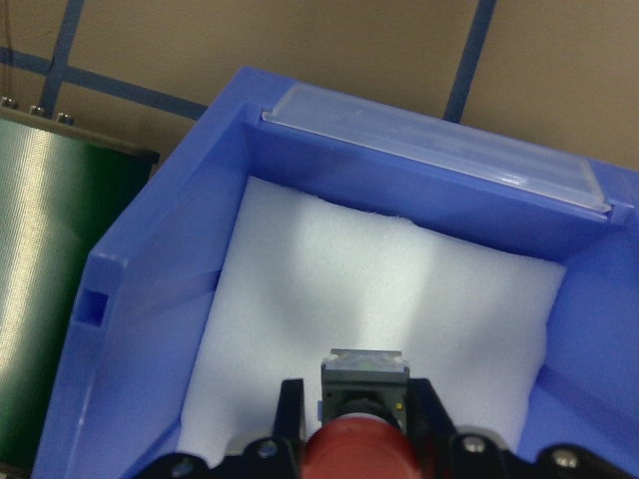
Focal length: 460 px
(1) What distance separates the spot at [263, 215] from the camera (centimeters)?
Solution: 24.2
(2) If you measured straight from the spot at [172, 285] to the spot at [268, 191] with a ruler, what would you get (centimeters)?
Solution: 8.1
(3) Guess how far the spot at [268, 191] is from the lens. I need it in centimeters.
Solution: 24.1
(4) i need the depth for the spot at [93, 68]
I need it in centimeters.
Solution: 27.6
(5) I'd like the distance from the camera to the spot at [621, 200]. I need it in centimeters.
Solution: 20.0
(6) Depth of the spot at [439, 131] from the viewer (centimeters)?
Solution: 21.5
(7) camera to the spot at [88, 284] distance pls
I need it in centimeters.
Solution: 13.6
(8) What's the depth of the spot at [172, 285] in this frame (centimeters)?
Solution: 18.0
